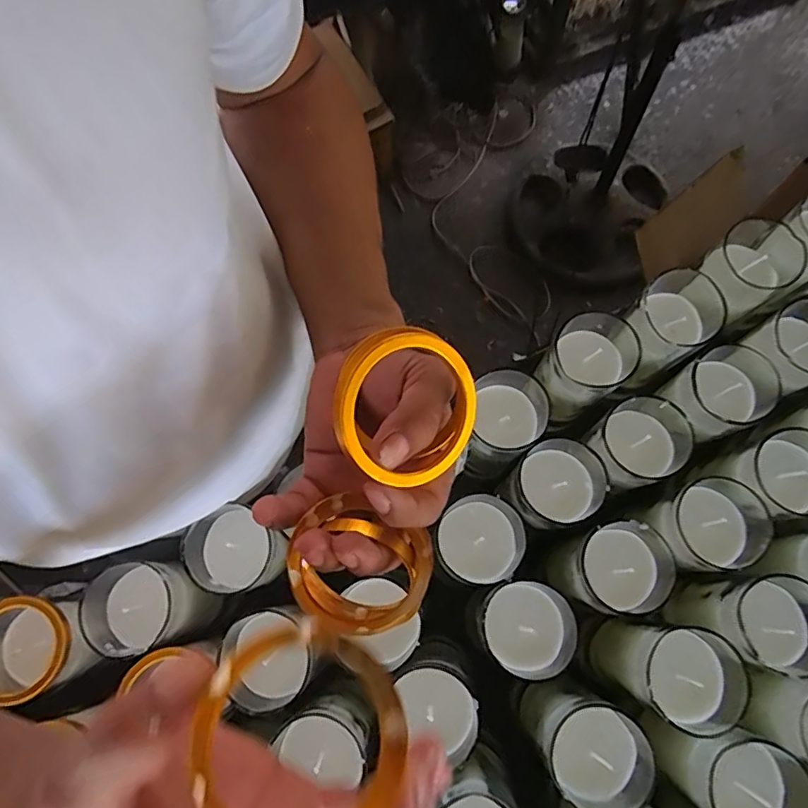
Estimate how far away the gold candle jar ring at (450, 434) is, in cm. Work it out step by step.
Edge pixels: (404, 325), (404, 489)
Real size: about 7.8 cm
Size in pixels = 489 - 325 = 164 px
Focal length: about 550 px
Depth = focal length * real size / size in pixels = 550 * 7.8 / 164 = 26.2 cm
